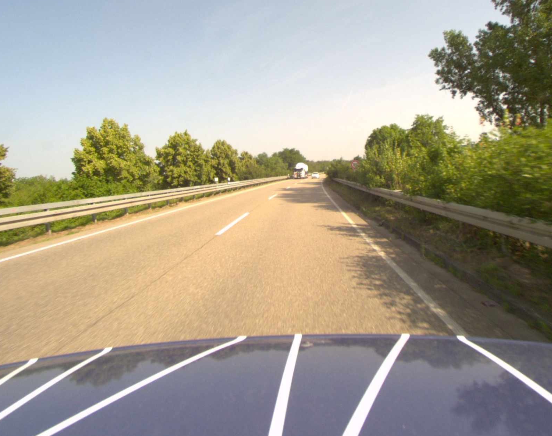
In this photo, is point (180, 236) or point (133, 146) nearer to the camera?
point (180, 236)

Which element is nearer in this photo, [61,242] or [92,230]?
[61,242]

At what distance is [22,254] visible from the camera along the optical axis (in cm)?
793

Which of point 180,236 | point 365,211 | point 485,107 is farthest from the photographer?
point 485,107

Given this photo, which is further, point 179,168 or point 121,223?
point 179,168

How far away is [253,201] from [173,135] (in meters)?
31.7

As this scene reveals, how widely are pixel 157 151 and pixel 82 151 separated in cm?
1679

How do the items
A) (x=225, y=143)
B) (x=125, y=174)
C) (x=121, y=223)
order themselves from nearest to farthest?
(x=121, y=223), (x=125, y=174), (x=225, y=143)

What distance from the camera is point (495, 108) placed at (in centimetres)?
3126

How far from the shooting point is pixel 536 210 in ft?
10.8

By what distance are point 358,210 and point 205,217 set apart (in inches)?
240

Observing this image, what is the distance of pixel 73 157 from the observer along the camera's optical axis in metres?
28.8

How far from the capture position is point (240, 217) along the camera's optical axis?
1234 cm

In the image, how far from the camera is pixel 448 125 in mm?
52001

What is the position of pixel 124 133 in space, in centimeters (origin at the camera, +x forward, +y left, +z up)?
(3040, 1421, 809)

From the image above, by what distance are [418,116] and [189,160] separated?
39.9 m

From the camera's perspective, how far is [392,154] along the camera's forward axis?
1095 cm

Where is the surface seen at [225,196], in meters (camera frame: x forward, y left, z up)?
(24.53, 3.81, 1.73)

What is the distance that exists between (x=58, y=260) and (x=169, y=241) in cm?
226

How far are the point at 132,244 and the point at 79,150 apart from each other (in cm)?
2585

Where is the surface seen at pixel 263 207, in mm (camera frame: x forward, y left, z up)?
(15264, 529, 535)

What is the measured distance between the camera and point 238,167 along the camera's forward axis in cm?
5913

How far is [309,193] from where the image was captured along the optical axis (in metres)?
23.4
